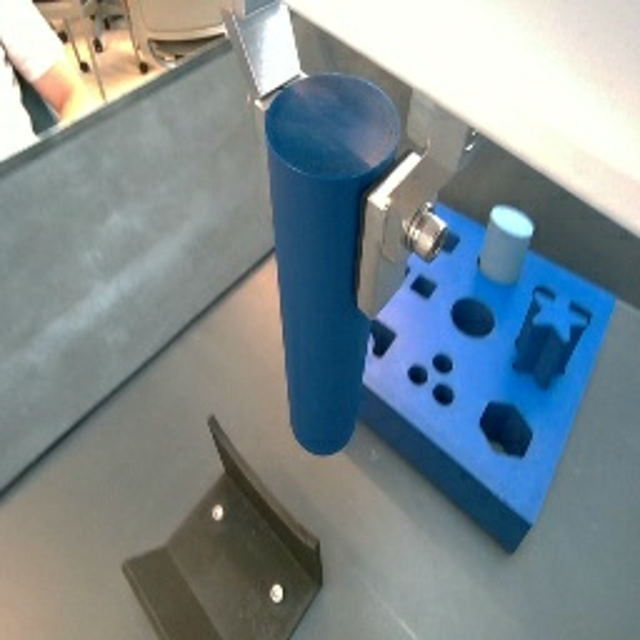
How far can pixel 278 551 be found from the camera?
33.3 centimetres

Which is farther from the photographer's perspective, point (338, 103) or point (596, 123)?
point (338, 103)

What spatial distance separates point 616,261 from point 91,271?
60.6cm

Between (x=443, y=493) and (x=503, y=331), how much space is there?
0.442 ft

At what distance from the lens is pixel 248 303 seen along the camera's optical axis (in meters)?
0.497

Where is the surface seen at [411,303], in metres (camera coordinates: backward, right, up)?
(-0.412, 0.104, 0.013)

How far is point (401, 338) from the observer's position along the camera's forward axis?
38.8 centimetres

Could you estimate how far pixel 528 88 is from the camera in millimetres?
66

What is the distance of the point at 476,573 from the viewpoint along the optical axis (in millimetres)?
321

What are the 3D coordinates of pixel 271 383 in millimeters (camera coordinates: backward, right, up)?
(-432, -46, -53)

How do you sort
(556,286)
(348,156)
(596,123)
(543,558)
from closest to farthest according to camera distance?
(596,123) → (348,156) → (543,558) → (556,286)

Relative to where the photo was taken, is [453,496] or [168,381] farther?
[168,381]

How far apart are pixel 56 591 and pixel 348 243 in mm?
369

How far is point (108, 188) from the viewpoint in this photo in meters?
0.454

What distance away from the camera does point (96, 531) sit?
35.8 cm

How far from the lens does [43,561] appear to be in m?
0.347

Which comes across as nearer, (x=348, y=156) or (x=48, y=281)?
(x=348, y=156)

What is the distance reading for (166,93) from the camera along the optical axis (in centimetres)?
49.9

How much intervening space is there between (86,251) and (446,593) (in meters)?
0.445

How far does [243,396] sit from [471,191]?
0.380 metres

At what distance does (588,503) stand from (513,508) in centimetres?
10.4

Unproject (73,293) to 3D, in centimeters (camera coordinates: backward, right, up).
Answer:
(-42.5, -26.3, 2.2)

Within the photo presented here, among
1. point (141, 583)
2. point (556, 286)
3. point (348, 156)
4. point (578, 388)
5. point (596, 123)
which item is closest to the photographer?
point (596, 123)
